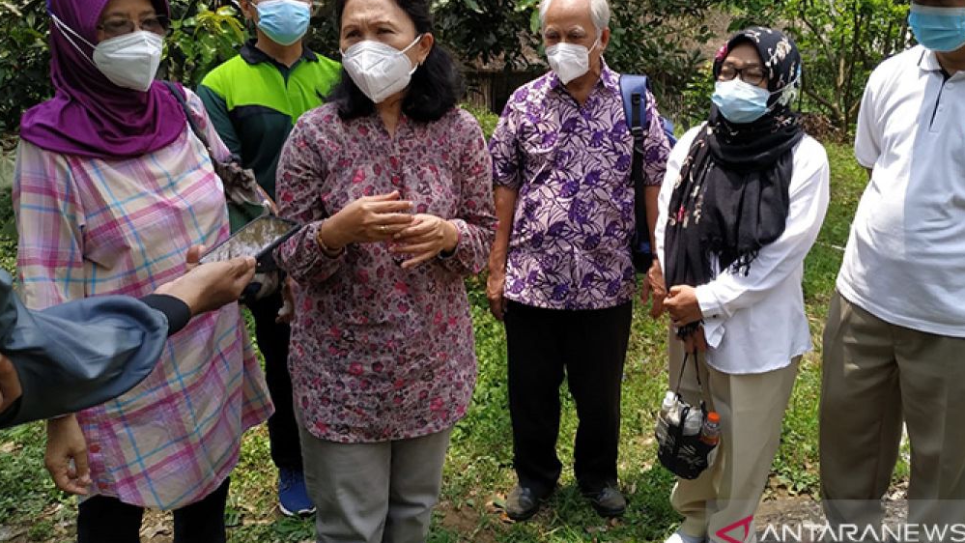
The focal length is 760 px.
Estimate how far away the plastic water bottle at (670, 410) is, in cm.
241.6
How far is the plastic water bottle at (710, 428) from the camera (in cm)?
239.3
